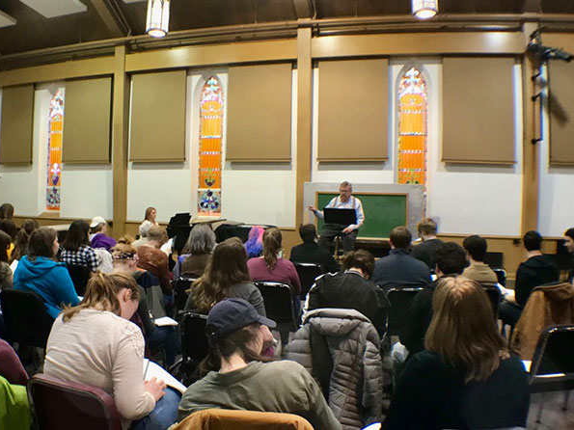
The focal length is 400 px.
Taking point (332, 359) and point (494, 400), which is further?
point (332, 359)

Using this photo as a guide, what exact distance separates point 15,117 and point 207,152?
534 centimetres

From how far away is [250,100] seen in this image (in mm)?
8153

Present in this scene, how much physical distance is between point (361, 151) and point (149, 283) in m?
5.52

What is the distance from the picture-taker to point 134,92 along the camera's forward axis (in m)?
8.86

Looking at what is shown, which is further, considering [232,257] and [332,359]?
[232,257]

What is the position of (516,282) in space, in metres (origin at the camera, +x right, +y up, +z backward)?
(2.02, -0.60, -3.50)

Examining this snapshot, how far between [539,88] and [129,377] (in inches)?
319

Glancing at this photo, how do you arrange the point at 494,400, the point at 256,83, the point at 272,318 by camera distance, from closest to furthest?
the point at 494,400 < the point at 272,318 < the point at 256,83

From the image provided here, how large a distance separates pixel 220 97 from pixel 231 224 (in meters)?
3.19

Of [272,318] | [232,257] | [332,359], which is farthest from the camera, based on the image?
[272,318]

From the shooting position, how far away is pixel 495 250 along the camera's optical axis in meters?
7.17

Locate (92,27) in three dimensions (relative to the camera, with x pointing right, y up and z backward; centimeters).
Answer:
(-442, 425, -905)

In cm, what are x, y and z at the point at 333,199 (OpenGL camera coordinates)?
(85, 29, -726)

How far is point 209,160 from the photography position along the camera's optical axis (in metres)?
8.69

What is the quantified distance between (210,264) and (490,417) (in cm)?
180

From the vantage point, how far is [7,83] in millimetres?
9965

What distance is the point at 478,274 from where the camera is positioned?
122 inches

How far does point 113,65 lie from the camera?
886 centimetres

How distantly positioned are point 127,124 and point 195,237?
655cm

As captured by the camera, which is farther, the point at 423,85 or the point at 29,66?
the point at 29,66

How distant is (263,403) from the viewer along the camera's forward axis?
1.20 m

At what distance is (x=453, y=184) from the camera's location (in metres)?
7.44
